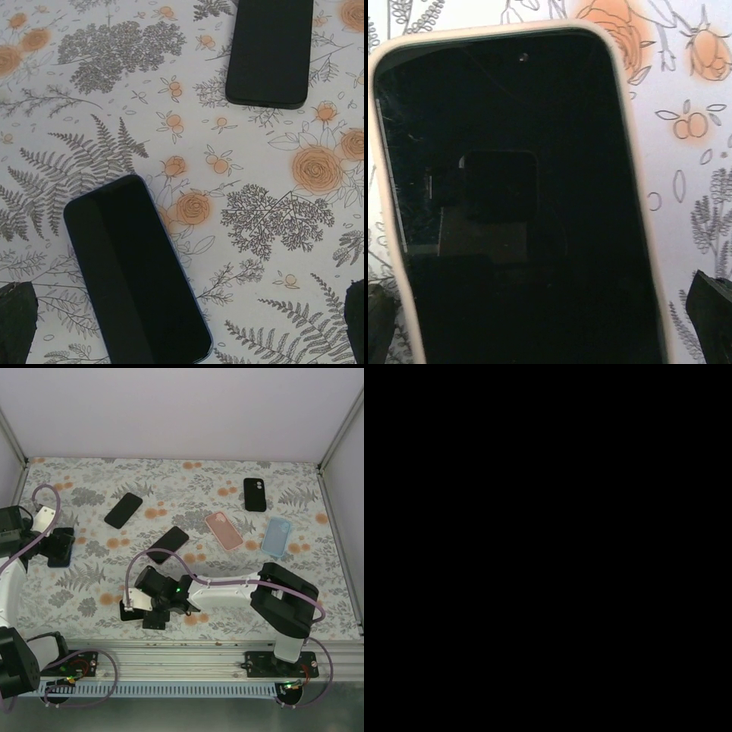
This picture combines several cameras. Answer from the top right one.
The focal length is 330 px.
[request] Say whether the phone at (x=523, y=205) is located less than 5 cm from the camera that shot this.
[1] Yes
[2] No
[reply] 2
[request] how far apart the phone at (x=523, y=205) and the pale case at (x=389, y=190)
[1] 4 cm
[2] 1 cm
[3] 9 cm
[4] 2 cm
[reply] 1
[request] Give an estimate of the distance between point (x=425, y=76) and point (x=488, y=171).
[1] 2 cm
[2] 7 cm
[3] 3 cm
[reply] 3
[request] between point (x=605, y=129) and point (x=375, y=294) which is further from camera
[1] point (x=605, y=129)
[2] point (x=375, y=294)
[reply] 1
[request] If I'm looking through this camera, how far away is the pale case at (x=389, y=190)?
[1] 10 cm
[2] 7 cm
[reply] 1
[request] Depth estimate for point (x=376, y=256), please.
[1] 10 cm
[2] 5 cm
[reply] 1
